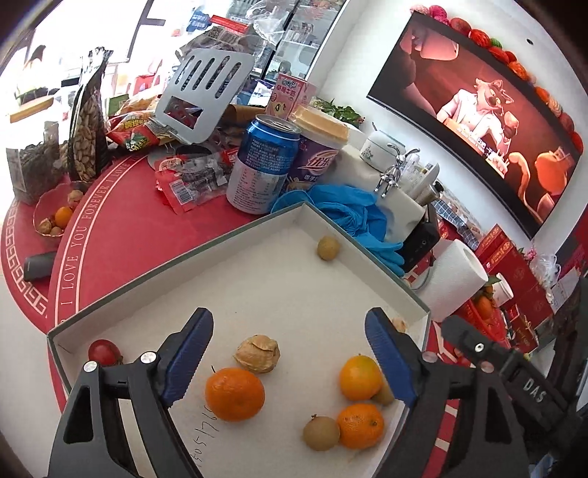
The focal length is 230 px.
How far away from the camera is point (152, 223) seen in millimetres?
204

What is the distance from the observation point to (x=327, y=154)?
25.4 cm

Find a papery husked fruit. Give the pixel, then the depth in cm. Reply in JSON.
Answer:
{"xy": [257, 354], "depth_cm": 13.4}

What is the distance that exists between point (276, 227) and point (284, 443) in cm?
21.1

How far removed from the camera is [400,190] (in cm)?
26.7

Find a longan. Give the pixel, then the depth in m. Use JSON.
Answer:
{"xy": [321, 433], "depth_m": 0.107}

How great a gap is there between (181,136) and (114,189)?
109 millimetres

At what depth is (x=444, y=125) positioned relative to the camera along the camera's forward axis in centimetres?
121.6

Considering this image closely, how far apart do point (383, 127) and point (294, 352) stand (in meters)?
1.942

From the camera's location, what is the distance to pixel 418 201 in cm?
26.7

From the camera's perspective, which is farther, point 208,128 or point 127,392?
point 208,128

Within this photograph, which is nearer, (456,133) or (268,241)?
(268,241)

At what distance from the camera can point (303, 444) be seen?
0.379ft

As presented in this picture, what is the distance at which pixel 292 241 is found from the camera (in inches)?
10.27

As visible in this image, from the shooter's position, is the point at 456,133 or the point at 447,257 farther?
the point at 456,133

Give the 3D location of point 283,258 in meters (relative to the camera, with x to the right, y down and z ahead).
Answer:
(-0.005, 0.008, 0.237)

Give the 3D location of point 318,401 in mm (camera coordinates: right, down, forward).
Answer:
(23, 115, 144)

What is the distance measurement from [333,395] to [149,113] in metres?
0.464

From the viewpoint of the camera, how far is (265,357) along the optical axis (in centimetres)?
13.4

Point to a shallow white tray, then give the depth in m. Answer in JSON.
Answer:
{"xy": [176, 267], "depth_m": 0.153}

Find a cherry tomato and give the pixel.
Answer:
[104,352]
